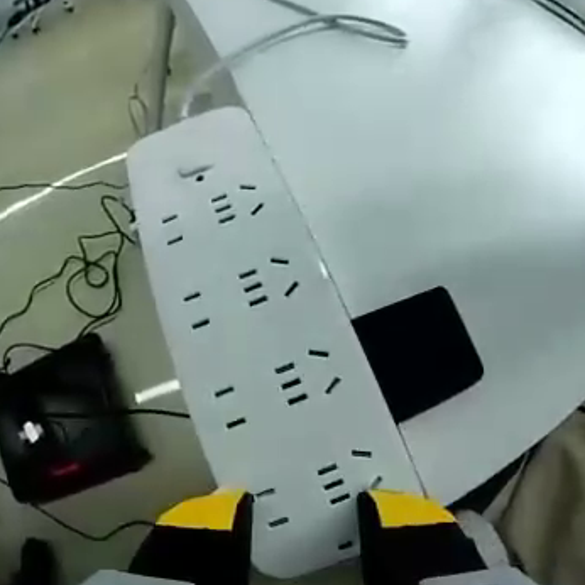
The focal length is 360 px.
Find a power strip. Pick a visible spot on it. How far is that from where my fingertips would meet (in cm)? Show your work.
Where the fingertips would meet: at (292, 463), depth ≈ 12.4 cm
Power strip: at (257, 327), depth ≈ 13.8 cm
Forward = object depth - fingertip depth = 13.8 - 12.4 = 1.4 cm
Right of the fingertips ≈ -1.4 cm
Down from the fingertips ≈ -5.0 cm
Total distance = √(forward² + right² + down²) = √(1.4² + (-1.4)² + (-5.0)²) = 5.4 cm
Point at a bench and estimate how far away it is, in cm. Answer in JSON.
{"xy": [531, 174], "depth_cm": 20.5}
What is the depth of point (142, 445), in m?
0.81
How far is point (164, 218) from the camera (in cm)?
15.2
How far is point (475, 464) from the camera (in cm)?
14.2
